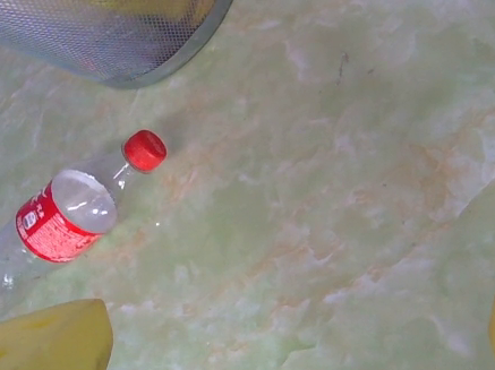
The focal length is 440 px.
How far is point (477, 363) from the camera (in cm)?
23.3
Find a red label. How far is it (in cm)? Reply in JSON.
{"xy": [50, 235], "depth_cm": 34.1}
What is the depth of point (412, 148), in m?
0.28
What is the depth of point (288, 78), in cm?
34.0
